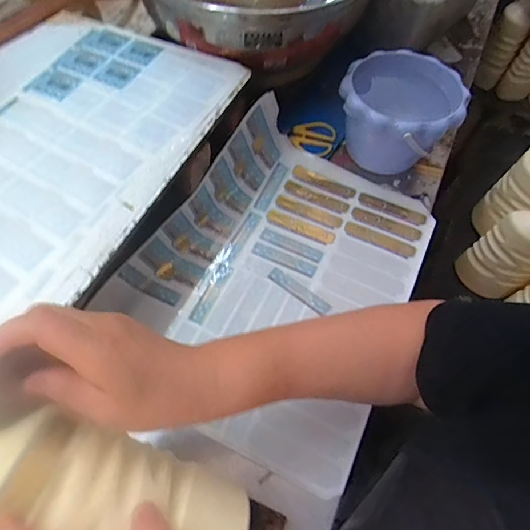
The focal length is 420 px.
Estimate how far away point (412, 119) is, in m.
0.537
